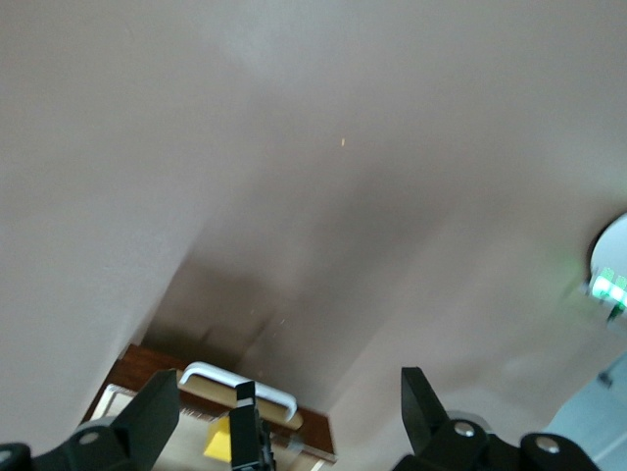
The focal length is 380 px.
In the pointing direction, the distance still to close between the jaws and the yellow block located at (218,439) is 32.2 centimetres.
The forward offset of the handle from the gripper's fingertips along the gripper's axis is 32.0 centimetres.
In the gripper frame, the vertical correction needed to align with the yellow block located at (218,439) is 25.4 centimetres down.
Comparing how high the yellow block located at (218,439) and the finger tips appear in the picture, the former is lower.
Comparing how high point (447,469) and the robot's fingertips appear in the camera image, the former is lower.
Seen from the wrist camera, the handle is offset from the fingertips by 13.1 centimetres to the left.
